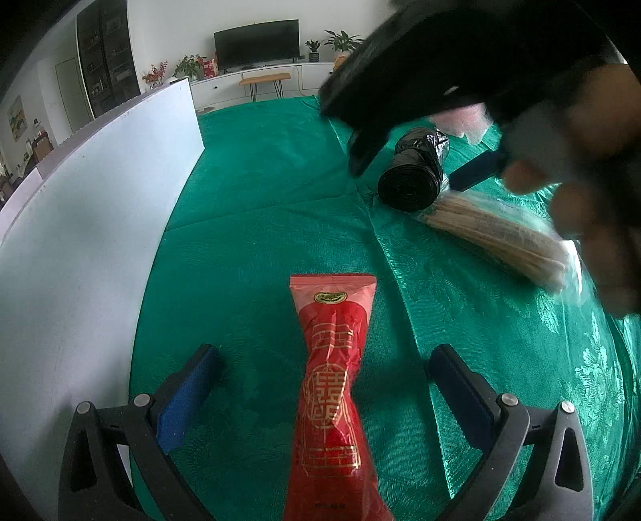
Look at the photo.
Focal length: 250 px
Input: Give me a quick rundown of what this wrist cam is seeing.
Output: The gripper's open jaws are on either side of a red packet with gold print, over a shiny green cloth. Further back on the cloth are a black roll and a clear bag of thin wooden sticks, with a hand and a dark device at the upper right. Across the room there's a TV on a low white cabinet with some plants.
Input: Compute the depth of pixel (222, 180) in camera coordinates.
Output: roughly 8.2in
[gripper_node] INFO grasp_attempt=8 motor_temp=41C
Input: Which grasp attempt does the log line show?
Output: attempt 8
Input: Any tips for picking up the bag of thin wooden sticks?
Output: Grip gently around the middle so the sticks don't snap.
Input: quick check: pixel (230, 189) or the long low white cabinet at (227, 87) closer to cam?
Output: pixel (230, 189)
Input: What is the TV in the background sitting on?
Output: a long low white cabinet
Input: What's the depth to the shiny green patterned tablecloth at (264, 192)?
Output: roughly 7.5in
